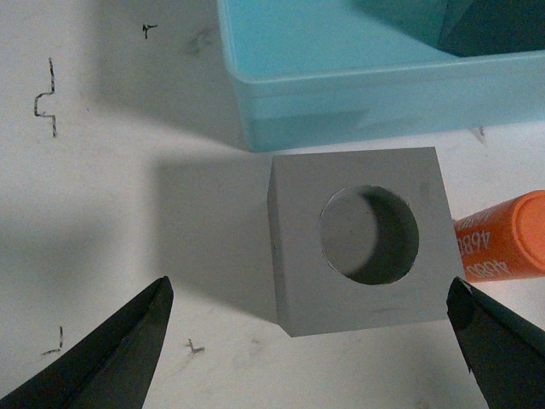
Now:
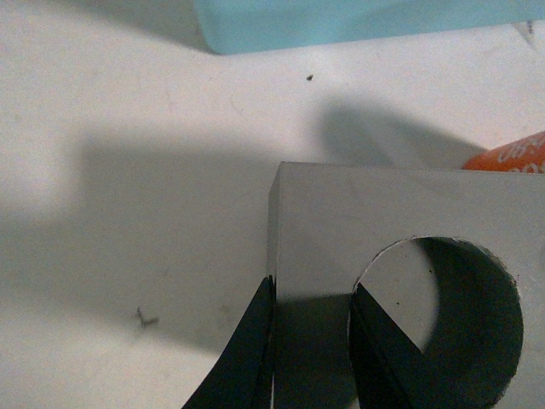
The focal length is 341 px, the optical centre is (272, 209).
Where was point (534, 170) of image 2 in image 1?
[479, 236]
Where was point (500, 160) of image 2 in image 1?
[460, 228]
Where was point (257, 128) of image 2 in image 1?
hidden
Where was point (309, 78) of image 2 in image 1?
hidden
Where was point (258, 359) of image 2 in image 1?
on the gripper
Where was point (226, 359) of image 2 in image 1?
on the gripper
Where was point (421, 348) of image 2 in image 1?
on the gripper
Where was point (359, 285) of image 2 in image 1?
on the gripper
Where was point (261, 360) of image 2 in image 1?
on the gripper
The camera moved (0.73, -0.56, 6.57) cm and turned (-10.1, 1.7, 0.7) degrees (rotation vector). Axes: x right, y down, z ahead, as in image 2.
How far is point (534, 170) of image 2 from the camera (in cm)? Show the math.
Match in image 1: (479, 236)
Lens distortion: small
Corrected for the turn = (479, 236) rotated by (10.1, -1.7, -0.7) degrees = (466, 173)
Parallax in x = 466 - 534 = -68 px
Pixels from centre = 466 - 272 = 194 px
Depth = (focal length * move right - pixels from centre * move ahead) / parallax = (341 * 0.73 - 194 * 6.57) / (-68) = (248.93 - 1274.58) / (-68) = -1025.65 / (-68) = 15.1 cm
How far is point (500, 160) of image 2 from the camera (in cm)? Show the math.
Match in image 1: (460, 228)
Lens distortion: small
Corrected for the turn = (460, 228) rotated by (10.1, -1.7, -0.7) degrees = (448, 166)
Parallax in x = 448 - 500 = -52 px
Pixels from centre = 448 - 272 = 176 px
Depth = (focal length * move right - pixels from centre * move ahead) / parallax = (341 * 0.73 - 176 * 6.57) / (-52) = (248.93 - 1156.32) / (-52) = -907.39 / (-52) = 17.4 cm
